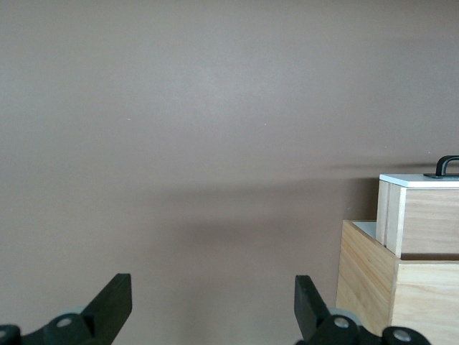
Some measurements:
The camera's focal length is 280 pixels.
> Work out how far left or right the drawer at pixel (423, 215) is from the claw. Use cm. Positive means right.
31.2
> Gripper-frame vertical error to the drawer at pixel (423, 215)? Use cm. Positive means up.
-2.5
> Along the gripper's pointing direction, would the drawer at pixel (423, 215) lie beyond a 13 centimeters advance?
yes
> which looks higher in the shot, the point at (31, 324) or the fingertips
the fingertips
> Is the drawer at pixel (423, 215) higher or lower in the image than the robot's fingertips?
higher
